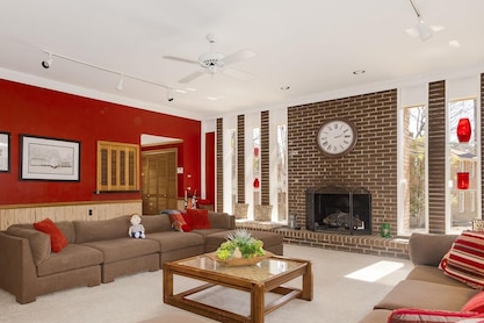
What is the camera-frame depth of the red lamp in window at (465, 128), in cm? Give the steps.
Edges: (464, 117), (464, 143)
Actual size parallel to the image plane ≈ 38.9 cm
Apparent size = 143 − 117 = 26 px
Focal length ≈ 350 px
Depth = focal length × actual size ÷ apparent size = 350 × 38.9 ÷ 26 = 523.7 cm
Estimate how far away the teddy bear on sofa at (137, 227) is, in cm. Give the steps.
Edges: (136, 214), (136, 238)
Actual size parallel to the image plane ≈ 35.8 cm
Apparent size = 238 − 214 = 24 px
Depth = focal length × actual size ÷ apparent size = 350 × 35.8 ÷ 24 = 522.1 cm
